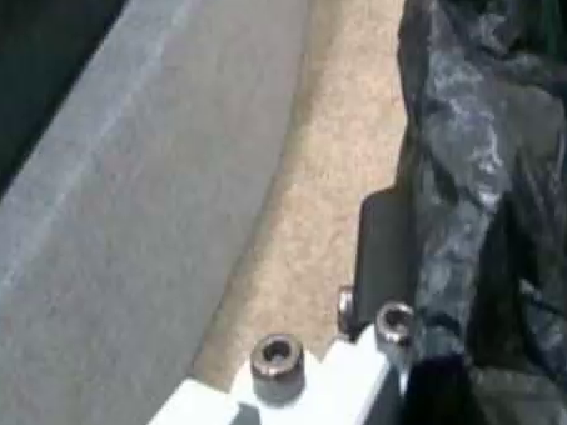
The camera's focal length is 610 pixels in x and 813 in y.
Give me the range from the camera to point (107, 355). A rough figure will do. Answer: 40cm
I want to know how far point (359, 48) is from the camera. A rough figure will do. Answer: 65cm
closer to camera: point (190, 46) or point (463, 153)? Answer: point (463, 153)
